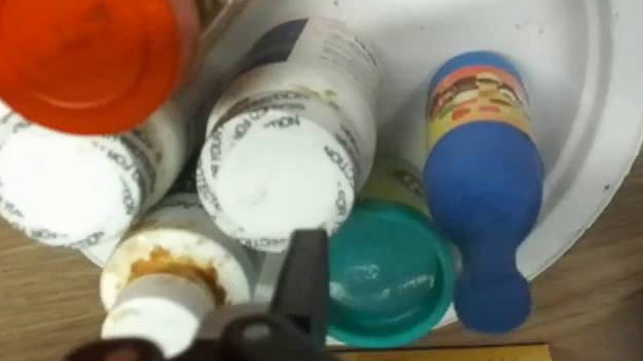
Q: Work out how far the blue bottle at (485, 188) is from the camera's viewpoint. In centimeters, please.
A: 18.4
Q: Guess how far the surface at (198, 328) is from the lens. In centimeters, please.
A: 18.2
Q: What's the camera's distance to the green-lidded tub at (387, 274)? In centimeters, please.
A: 23.1
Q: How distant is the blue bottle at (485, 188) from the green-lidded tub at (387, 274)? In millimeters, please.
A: 58
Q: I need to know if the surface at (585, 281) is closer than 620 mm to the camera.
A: yes
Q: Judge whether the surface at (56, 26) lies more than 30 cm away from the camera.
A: no
